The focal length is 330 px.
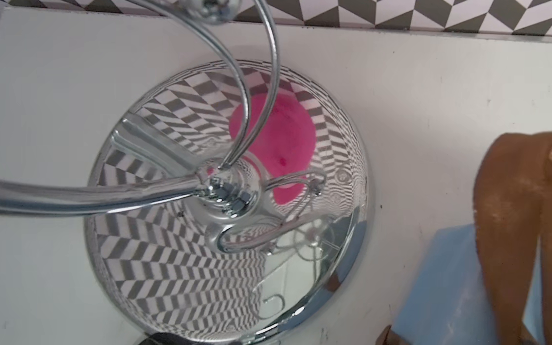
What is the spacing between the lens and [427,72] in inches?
8.47

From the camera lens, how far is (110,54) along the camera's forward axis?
25.4cm

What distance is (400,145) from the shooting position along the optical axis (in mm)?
200

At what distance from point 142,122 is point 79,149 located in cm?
5.4

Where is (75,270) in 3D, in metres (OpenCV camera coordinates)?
(-0.106, 0.050, 0.217)

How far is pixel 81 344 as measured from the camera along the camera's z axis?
20.6 centimetres

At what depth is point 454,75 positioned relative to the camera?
0.694 feet

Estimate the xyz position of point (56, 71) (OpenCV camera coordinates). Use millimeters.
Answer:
(-141, -64, 259)

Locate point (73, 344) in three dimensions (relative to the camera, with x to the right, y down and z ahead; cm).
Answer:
(-10.2, 8.4, 20.8)

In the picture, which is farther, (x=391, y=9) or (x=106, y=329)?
(x=391, y=9)

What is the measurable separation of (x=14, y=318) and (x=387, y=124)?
0.23 metres

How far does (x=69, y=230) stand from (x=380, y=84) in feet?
0.68

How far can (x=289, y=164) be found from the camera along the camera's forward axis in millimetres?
188

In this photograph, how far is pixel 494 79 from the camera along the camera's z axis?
206mm

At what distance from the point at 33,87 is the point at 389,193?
0.24 m

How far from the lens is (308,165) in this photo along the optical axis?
18.6 cm

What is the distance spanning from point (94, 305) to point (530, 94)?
0.978 feet

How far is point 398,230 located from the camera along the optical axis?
0.18 metres

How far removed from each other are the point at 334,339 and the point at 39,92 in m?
0.24
